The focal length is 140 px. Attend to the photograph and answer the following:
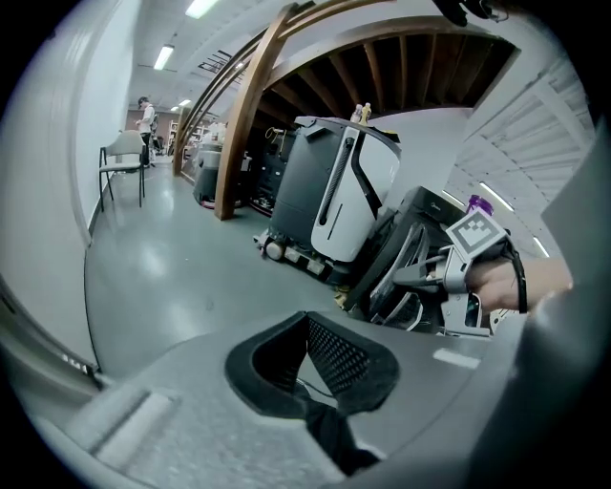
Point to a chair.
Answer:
(122, 158)

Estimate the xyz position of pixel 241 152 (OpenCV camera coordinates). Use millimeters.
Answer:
(-570, -821, 1104)

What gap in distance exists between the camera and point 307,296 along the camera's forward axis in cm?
93.6

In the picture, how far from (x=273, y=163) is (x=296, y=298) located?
1495 mm

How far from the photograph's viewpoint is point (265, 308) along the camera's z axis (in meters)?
0.76

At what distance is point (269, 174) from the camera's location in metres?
1.64

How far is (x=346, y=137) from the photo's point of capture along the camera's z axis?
26.49 inches

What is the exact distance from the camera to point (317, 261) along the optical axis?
1.05 m

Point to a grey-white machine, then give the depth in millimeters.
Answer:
[344, 192], 784 millimeters

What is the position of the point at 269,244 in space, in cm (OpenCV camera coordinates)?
(-27.3, 0.8, 110.2)

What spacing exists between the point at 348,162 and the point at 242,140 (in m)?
0.96

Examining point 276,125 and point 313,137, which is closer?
point 313,137

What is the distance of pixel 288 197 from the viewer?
2.998ft

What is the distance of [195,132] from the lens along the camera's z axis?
1.50 m

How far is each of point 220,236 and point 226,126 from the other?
1177 mm

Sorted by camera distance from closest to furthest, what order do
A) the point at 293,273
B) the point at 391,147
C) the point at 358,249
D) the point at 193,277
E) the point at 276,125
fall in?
the point at 391,147
the point at 193,277
the point at 358,249
the point at 293,273
the point at 276,125

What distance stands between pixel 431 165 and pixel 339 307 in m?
2.12

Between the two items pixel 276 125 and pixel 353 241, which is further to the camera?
pixel 276 125

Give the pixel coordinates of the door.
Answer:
[396, 263]

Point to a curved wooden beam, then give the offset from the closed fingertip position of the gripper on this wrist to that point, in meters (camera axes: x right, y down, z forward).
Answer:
(243, 116), offset (-0.512, -1.116, 0.800)

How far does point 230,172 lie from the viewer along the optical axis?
114.2 cm
